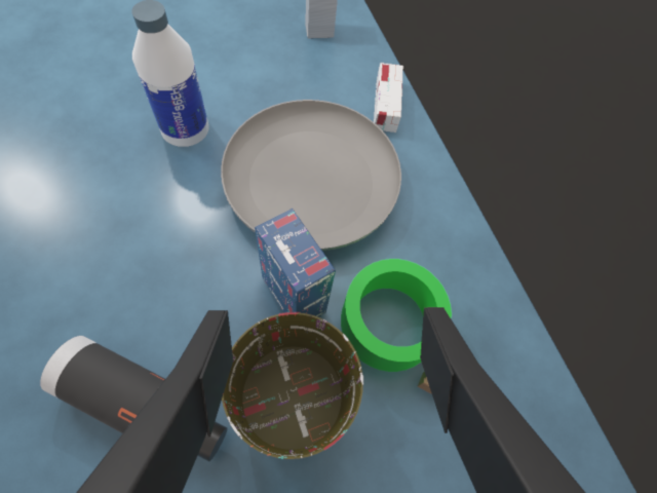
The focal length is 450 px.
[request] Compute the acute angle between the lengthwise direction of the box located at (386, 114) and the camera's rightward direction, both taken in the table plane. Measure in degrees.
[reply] About 84 degrees.
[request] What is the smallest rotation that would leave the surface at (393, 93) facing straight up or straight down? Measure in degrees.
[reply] About 0 degrees.
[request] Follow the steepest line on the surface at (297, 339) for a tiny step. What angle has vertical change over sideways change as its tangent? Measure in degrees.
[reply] About 82 degrees.
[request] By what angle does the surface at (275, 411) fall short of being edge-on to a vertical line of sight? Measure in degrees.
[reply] About 90 degrees.
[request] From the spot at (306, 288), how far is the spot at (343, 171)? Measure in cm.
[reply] About 22.9 cm.
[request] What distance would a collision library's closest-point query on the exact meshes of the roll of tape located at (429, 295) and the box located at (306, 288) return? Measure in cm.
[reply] About 1.6 cm.
